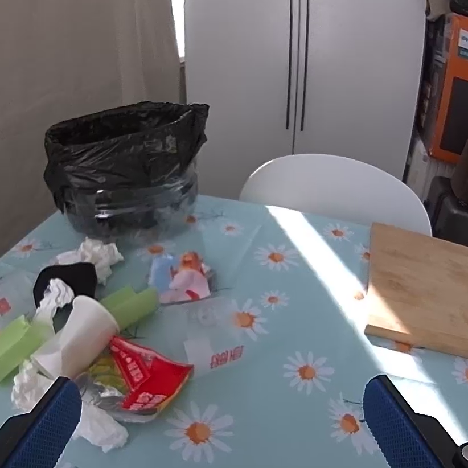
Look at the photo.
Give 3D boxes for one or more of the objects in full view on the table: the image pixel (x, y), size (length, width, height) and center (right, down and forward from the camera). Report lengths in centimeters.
- red snack bag: [152, 380]; [9.2, 7.0, 2.7]; [-9.6, 14.5, 31.8] cm

